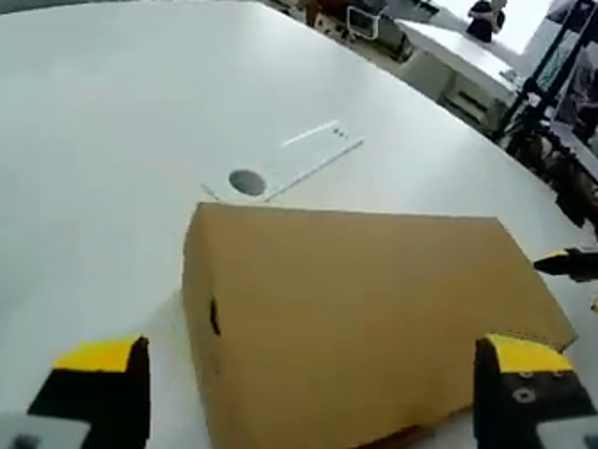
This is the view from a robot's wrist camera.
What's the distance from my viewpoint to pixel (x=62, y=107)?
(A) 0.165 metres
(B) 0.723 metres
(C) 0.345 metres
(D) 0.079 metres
(C) 0.345 metres
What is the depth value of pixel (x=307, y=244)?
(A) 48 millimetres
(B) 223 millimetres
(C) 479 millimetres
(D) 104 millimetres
(B) 223 millimetres
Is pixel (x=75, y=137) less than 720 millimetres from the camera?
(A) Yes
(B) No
(A) Yes
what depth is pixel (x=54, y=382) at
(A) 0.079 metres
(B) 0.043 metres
(A) 0.079 metres
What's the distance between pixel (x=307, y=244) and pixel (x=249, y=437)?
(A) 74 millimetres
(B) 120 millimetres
(B) 120 millimetres
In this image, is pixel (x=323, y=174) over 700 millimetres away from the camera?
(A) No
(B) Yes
(A) No
